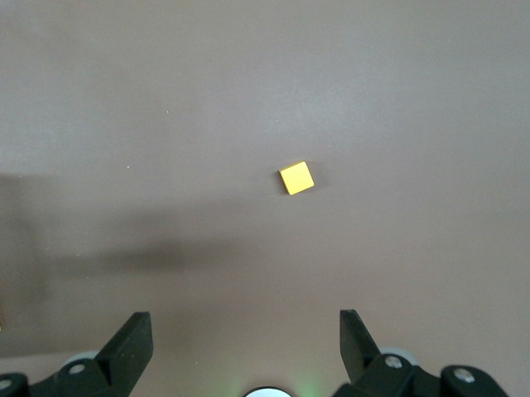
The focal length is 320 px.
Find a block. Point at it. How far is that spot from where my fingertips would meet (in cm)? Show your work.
Where the fingertips would meet: at (245, 316), depth ≈ 16.4 cm
Block: at (296, 178), depth ≈ 61.7 cm
Ahead = object depth - fingertip depth = 61.7 - 16.4 = 45.3 cm
Right of the fingertips ≈ 6.6 cm
Down from the fingertips ≈ -10.1 cm
Straight-line distance = √(ahead² + right² + down²) = √(45.3² + 6.6² + (-10.1)²) = 46.9 cm
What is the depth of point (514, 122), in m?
0.64
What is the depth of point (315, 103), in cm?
63.3
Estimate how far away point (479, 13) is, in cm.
60.9
